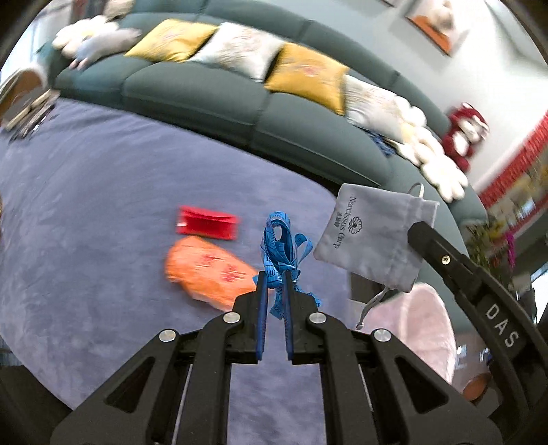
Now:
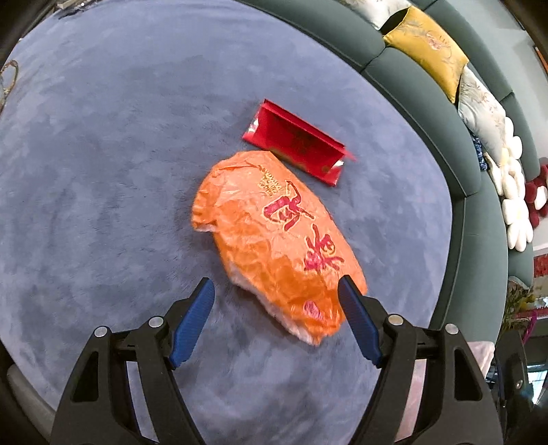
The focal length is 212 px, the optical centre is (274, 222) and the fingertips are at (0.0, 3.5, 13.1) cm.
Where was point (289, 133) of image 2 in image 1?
[201, 222]
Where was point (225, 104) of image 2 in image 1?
[163, 215]
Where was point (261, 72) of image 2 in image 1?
[176, 185]
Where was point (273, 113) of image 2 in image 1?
[189, 216]
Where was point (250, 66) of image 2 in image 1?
[168, 183]
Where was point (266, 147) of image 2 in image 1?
[191, 233]
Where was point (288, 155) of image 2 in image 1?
[203, 233]
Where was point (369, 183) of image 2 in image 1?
[257, 228]
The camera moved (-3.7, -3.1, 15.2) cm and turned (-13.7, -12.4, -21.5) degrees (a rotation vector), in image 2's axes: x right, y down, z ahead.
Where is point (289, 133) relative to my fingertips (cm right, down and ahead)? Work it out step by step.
Same point in image 1: (201, 222)
Lens distortion: too large to triangulate
Depth by eye ≈ 16.5 cm
Right of the camera ≈ 1.2 cm
Down from the camera ≈ -7.4 cm
Offset = (right, down, depth) - fingertips = (1.2, -7.4, 16.5) - (0.0, 3.5, 13.1) = (1.2, -10.9, 3.4) cm
Is that point where the fingertips would close? no
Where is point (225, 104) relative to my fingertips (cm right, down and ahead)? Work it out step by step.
Same point in image 1: (163, 215)
Lens distortion: too large to triangulate
Depth by eye ≈ 16.3 cm
Right of the camera ≈ -4.4 cm
Down from the camera ≈ -10.4 cm
Offset = (right, down, depth) - fingertips = (-4.4, -10.4, 16.3) - (0.0, 3.5, 13.1) = (-4.4, -13.9, 3.2) cm
Is that point where the fingertips would close? no
